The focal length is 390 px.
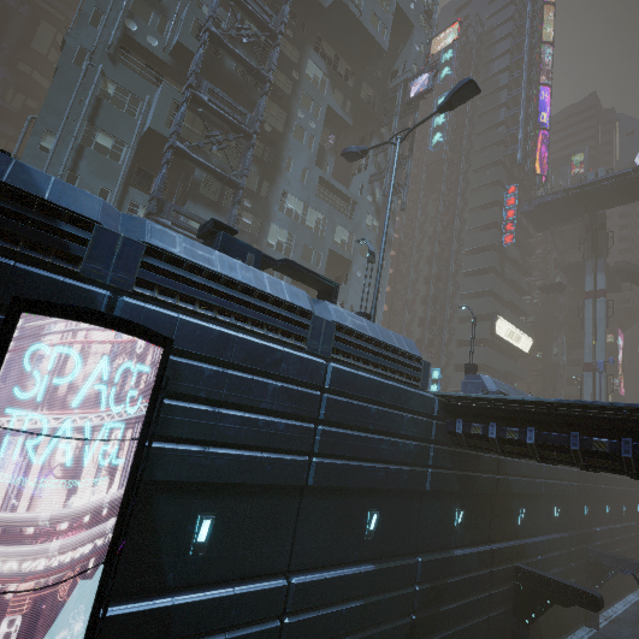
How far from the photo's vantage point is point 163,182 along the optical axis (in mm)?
20640

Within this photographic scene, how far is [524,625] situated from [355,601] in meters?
12.2

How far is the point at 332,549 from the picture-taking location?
37.3 feet

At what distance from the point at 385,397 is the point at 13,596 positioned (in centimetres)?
1025

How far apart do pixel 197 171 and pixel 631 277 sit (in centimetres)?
6141

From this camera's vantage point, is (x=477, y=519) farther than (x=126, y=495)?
Yes

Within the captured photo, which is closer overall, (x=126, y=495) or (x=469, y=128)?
(x=126, y=495)

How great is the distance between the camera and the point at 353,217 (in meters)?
34.1

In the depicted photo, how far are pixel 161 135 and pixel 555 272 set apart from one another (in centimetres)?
6176

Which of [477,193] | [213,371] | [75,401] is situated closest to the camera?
[75,401]

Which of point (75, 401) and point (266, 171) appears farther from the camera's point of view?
point (266, 171)

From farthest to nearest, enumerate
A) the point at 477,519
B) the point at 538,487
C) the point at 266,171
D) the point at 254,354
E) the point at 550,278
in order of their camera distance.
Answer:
the point at 550,278, the point at 266,171, the point at 538,487, the point at 477,519, the point at 254,354

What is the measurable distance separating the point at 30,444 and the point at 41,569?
2.32m

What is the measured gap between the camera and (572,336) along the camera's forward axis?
62.4m

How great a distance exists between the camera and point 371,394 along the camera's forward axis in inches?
502

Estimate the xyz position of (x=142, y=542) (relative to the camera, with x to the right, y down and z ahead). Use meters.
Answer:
(-3.72, 4.70, 8.06)

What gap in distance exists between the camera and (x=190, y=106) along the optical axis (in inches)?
921

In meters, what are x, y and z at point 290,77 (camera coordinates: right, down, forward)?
(-2.19, -18.71, 30.72)

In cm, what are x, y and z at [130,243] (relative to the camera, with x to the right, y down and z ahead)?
(-411, -163, 861)

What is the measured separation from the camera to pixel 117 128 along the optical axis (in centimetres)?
2205

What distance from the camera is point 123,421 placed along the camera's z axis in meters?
7.86

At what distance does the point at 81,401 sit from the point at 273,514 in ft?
18.3

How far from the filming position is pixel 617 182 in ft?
140
